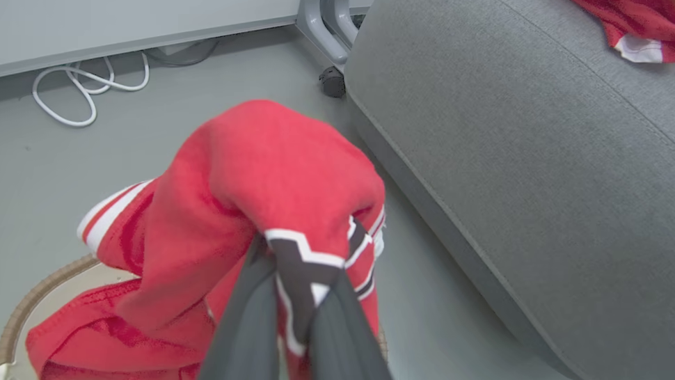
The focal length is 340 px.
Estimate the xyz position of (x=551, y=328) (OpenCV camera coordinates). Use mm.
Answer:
(229, 149, 386)

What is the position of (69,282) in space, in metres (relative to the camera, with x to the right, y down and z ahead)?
(-0.230, 0.080, 0.266)

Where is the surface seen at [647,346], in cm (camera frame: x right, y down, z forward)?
(27.4, 13.8, 31.7)

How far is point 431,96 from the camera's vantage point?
425 mm

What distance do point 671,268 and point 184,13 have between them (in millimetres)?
703

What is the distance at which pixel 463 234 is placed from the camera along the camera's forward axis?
44.7 cm

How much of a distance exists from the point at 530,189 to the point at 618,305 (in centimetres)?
12.6

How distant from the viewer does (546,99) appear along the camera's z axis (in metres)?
0.332

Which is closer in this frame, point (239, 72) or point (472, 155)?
point (472, 155)

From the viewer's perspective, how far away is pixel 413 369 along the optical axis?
0.461 meters

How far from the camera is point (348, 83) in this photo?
0.553 meters

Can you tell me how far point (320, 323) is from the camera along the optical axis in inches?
2.45

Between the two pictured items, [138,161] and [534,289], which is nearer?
[534,289]

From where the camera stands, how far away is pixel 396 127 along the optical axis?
1.592 ft

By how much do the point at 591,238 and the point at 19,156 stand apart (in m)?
0.728

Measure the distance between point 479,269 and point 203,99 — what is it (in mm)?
536

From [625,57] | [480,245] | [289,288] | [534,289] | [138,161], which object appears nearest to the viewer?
[289,288]

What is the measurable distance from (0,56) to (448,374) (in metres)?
0.785

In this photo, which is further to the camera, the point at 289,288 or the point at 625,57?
the point at 625,57

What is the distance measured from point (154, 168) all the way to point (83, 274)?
0.269 metres

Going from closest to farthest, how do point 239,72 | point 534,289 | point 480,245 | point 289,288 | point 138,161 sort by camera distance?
1. point 289,288
2. point 534,289
3. point 480,245
4. point 138,161
5. point 239,72

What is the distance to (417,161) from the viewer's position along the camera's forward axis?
474mm

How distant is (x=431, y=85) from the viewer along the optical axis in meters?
0.420
